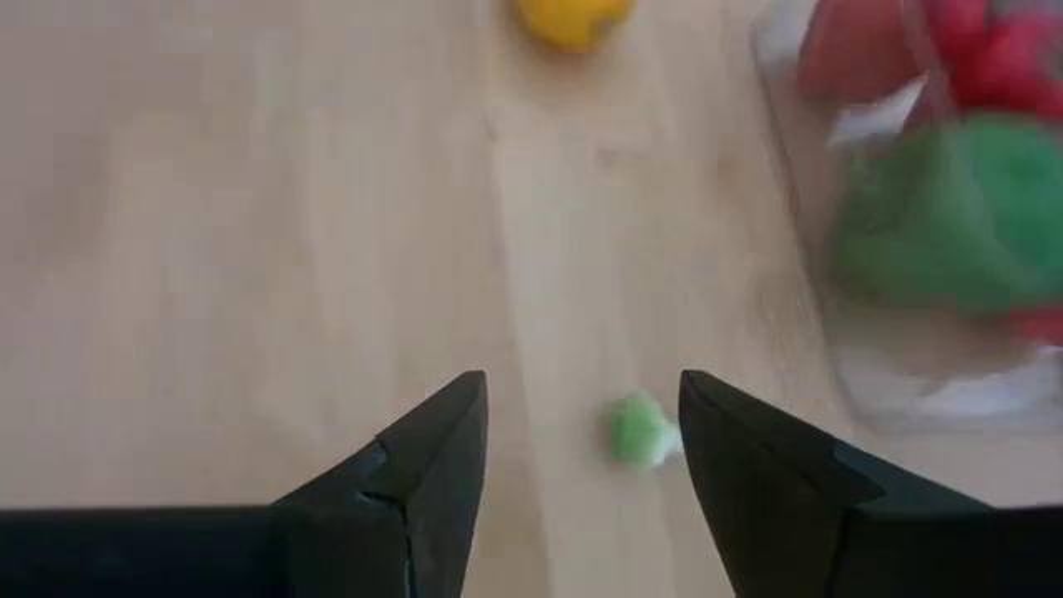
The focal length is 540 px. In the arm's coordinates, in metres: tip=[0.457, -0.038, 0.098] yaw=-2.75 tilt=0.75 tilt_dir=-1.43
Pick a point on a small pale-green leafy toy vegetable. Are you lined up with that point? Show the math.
Small pale-green leafy toy vegetable: at (643, 434)
Where the gripper would land if lowered straight down: (502, 445)
Error right in the picture ≈ 0.049 m
Error up in the picture ≈ 0.004 m
Picture right, in the arm's axes = (cos(yaw), sin(yaw)) = (cos(-2.75), sin(-2.75)) = (-0.924, -0.382)
Picture up, in the arm's axes = (-sin(yaw), cos(yaw)) = (0.382, -0.924)
Move = error right × picture right + error up × picture up = 0.049 × (-0.924, -0.382) + 0.004 × (0.382, -0.924) = (-0.044, -0.022) m
New position = tip + move = (0.457, -0.038) + (-0.044, -0.022) = (0.413, -0.060) m
Length of the move = √((-0.044)² + (-0.022)²) = 0.049 m
Lined up (within 0.02 m)? 0.049 ≥ 0.02, so no
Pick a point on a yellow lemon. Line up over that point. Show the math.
Yellow lemon: at (570, 24)
Where the gripper would land if lowered straight down: (502, 445)
Error right in the picture ≈ 0.018 m
Error up in the picture ≈ 0.172 m
Picture right, in the arm's axes = (cos(yaw), sin(yaw)) = (cos(-2.75), sin(-2.75)) = (-0.924, -0.382)
Picture up, in the arm's axes = (-sin(yaw), cos(yaw)) = (0.382, -0.924)
Move = error right × picture right + error up × picture up = 0.018 × (-0.924, -0.382) + 0.172 × (0.382, -0.924) = (0.049, -0.166) m
New position = tip + move = (0.457, -0.038) + (0.049, -0.166) = (0.506, -0.204) m
Length of the move = √(0.049² + (-0.166)²) = 0.173 m
Lined up to begin with (within 0.02 m)? 0.173 ≥ 0.02, so no
